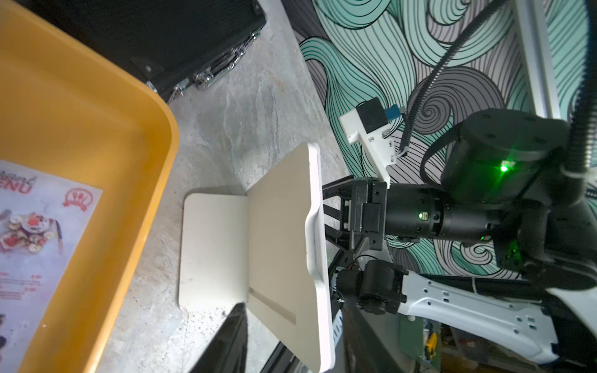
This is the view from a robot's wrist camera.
Report the horizontal and vertical correction that brings the gripper in line with the yellow plastic tray @ x=88, y=126. In centimetres, please.
=> 23.3 left, 4.2 up
From the fingertips, how far forward (along the gripper axis) is the yellow plastic tray @ x=88, y=126? In centimetres, please. Digits only.
=> 17.9
